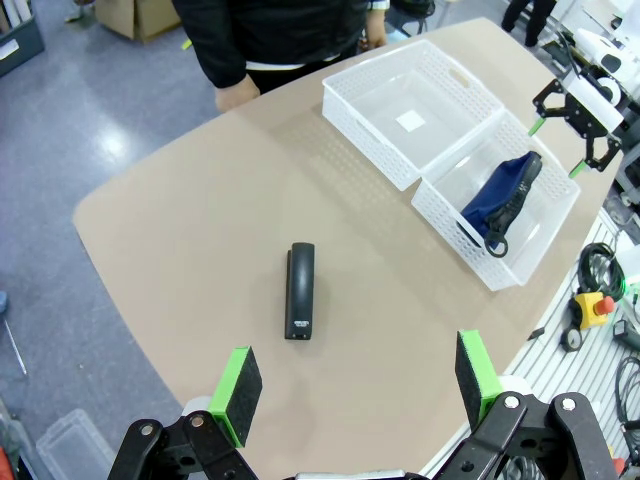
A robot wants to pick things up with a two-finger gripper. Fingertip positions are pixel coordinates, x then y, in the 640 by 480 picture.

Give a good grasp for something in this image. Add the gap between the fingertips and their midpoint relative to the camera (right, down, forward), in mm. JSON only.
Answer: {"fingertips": [[279, 292], [319, 295]], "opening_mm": 49, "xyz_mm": [-26, 60, 444]}

